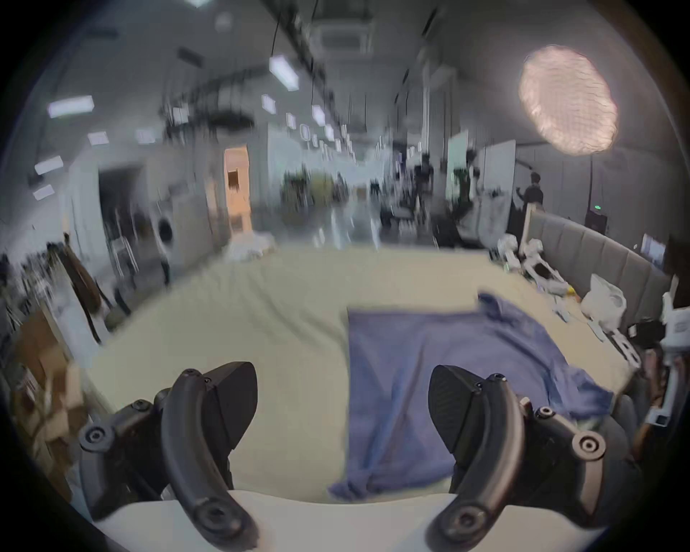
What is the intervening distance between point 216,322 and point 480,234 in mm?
3951

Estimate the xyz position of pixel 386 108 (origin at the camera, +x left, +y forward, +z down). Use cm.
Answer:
(-143.1, 538.2, -581.0)

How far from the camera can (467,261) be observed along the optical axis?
1072mm

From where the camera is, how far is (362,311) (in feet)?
2.019

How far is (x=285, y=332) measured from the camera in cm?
51.9

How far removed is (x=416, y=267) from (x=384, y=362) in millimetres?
657

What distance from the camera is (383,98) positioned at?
523.5 centimetres

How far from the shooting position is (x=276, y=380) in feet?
1.226

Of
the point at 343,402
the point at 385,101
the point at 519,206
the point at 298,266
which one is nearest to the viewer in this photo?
the point at 343,402

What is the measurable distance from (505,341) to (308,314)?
0.581 meters

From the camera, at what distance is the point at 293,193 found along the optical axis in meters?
6.306

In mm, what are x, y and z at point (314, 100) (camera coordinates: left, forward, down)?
(1095, 5353, -6186)

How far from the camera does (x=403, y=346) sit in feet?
1.523

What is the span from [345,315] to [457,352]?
327mm

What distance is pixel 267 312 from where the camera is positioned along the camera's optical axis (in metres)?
0.609

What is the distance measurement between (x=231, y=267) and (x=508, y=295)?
1.355 meters

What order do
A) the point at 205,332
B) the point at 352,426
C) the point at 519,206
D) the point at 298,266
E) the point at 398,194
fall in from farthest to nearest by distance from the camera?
the point at 398,194, the point at 519,206, the point at 298,266, the point at 205,332, the point at 352,426

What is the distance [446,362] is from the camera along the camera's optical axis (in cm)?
40.6

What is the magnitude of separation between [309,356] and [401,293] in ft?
1.372

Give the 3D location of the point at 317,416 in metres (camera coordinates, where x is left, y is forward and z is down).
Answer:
(0.050, 0.302, 0.246)

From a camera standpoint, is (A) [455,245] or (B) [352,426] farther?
(A) [455,245]

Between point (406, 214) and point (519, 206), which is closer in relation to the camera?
point (519, 206)
